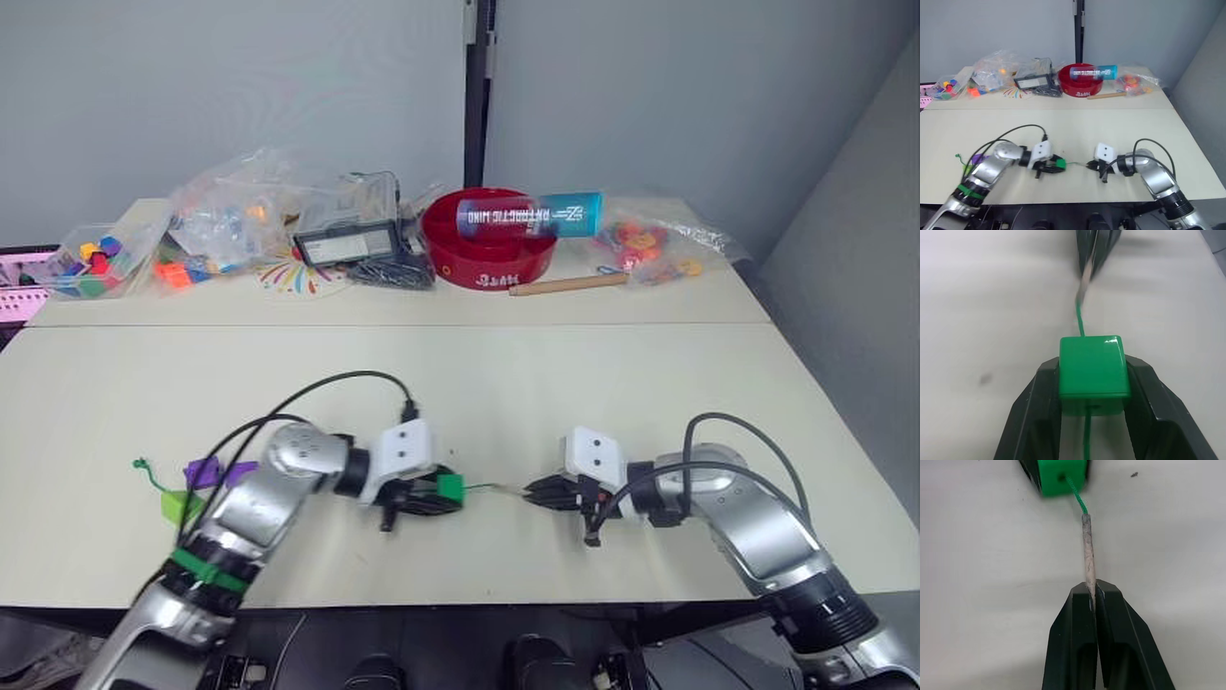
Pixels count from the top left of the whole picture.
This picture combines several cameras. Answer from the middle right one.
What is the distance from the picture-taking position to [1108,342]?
8.3 cm

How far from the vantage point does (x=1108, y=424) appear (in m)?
0.09

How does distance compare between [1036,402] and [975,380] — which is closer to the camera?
[1036,402]

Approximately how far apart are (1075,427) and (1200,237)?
0.678 feet

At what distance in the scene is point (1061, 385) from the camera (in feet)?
0.25

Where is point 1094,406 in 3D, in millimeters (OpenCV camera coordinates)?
(9, 26, 79)

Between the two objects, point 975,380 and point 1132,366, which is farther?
point 975,380

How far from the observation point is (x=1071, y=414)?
0.09 m

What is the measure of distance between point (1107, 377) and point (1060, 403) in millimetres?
22

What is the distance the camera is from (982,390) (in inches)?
4.06

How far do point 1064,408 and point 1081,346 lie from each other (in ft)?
0.09

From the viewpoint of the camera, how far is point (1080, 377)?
0.07m

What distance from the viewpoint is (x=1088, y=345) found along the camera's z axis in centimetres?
8.2

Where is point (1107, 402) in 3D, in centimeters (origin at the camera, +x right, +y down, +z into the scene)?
(1.4, 2.3, 7.5)

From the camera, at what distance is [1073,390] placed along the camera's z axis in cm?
7.3

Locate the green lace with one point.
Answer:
(1081, 321)

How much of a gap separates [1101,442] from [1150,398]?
0.129ft
